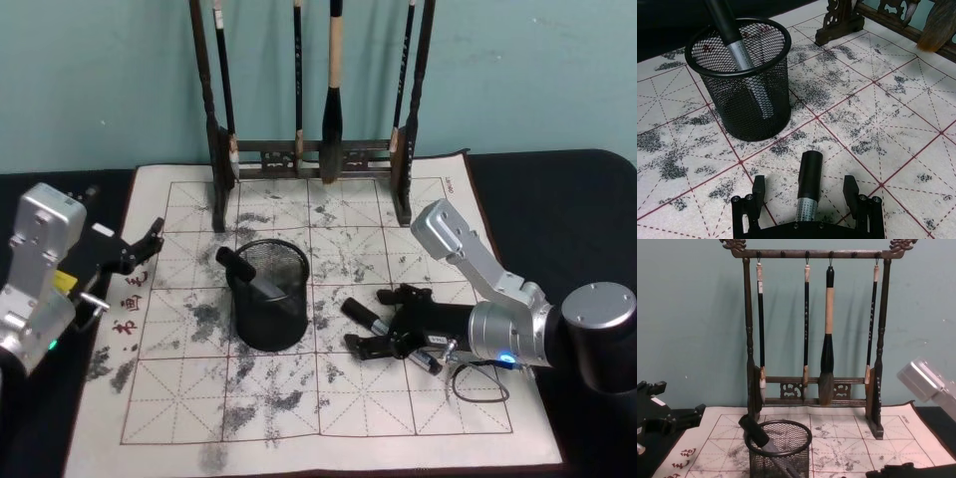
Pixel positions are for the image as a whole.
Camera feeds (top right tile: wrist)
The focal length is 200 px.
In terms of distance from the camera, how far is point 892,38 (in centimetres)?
34.1

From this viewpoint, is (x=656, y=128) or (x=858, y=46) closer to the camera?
(x=656, y=128)

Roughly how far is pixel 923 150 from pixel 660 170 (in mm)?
274

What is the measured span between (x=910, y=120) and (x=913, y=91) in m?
0.05

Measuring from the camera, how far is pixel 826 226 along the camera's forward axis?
105 mm

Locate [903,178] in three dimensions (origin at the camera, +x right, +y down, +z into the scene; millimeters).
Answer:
(105, 57, 192)

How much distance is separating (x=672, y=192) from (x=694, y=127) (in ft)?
0.25

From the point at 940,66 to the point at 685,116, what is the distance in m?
0.36

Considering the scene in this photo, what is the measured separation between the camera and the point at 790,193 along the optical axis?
184 mm

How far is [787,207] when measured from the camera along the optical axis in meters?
0.18

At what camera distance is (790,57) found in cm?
31.2

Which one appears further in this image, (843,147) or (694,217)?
(843,147)

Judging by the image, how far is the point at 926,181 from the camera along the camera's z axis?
0.19 m

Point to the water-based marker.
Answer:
[811,166]

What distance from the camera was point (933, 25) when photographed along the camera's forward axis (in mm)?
195

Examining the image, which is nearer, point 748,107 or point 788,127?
point 748,107

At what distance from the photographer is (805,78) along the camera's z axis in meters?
0.28

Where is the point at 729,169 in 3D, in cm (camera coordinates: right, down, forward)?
(-6.8, 5.0, 19.8)
